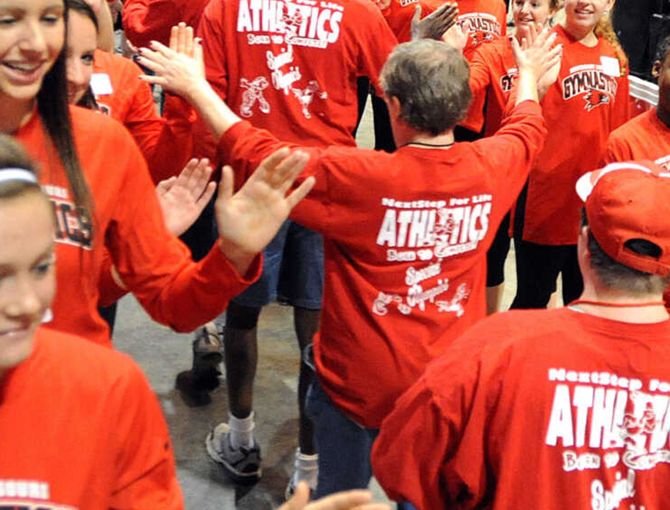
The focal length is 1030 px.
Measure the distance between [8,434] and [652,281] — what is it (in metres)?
0.99

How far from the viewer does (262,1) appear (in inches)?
142

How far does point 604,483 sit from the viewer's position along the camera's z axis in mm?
1610

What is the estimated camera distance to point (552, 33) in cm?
346

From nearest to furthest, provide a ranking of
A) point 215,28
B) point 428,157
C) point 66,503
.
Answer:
1. point 66,503
2. point 428,157
3. point 215,28

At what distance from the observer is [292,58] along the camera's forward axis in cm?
367

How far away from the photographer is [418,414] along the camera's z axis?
1.66 metres

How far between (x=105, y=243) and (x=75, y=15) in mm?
816

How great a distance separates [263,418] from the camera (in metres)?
4.31

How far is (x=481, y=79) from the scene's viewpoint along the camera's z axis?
4380mm

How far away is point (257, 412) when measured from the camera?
4362 mm

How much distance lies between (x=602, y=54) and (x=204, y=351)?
211 centimetres

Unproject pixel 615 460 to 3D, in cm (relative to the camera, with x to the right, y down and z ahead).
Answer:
(44, 33, 160)

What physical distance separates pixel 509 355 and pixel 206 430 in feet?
8.99

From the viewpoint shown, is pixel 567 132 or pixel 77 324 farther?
pixel 567 132

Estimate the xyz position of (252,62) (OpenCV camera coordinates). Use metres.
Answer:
(-0.28, -0.68, 3.68)

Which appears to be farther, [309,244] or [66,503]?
[309,244]

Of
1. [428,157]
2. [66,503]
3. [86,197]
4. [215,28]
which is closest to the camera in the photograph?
[66,503]

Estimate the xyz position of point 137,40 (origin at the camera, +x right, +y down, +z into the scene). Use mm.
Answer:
(-853, -941, 4661)

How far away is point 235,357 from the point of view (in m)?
3.81

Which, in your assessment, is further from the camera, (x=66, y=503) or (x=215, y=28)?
(x=215, y=28)

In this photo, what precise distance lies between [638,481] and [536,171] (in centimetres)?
269

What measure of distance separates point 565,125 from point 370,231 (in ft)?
6.10
